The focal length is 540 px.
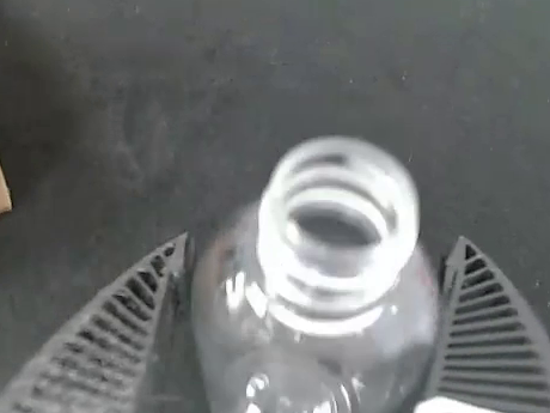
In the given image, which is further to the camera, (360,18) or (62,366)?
(360,18)

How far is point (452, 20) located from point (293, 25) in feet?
0.277

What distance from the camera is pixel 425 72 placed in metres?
0.254

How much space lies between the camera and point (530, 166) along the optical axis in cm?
23.3

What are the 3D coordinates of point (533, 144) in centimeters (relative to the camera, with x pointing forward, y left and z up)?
(24.1, -11.2, 2.7)

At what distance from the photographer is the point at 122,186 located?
0.640ft

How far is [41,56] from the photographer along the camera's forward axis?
222 millimetres

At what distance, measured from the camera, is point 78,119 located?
0.208 meters

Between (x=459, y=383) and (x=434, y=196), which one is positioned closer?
(x=459, y=383)

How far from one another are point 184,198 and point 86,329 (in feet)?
0.325

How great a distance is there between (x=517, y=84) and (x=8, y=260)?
230mm

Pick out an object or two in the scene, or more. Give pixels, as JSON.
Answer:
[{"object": "uncapped clear plastic bottle", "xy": [321, 311]}]

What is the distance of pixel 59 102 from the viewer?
211mm

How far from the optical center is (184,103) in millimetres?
221

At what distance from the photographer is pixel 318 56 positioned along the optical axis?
0.248 m

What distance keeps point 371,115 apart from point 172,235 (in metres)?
0.102

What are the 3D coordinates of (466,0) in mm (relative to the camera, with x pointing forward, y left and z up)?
(289, -102, 109)

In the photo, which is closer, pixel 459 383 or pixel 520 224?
pixel 459 383
